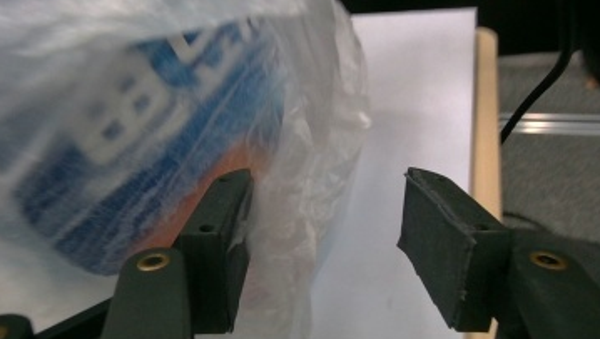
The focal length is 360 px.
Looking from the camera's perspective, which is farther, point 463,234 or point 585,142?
point 585,142

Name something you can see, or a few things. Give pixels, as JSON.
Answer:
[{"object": "package", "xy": [147, 141]}, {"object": "bag", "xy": [308, 99]}]

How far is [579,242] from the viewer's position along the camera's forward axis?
30.7 centimetres

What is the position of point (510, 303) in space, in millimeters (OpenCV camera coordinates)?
(41, 26, 70)

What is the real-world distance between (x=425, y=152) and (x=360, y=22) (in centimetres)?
21.5

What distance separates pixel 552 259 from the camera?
0.069 metres

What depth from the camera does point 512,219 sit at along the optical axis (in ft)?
3.151

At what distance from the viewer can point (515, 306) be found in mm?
67

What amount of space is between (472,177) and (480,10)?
1.156m

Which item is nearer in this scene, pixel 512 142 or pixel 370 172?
pixel 370 172

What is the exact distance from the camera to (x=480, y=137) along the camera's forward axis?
27.3cm

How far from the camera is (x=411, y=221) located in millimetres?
97

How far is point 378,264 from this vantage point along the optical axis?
0.211 metres

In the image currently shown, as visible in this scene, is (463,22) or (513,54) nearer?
(463,22)

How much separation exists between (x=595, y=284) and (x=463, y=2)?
1.317m

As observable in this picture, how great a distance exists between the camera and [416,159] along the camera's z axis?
0.261 m

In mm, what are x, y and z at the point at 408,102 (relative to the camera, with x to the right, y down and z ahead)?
(90, -56, 304)

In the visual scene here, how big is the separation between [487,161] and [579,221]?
0.900 metres
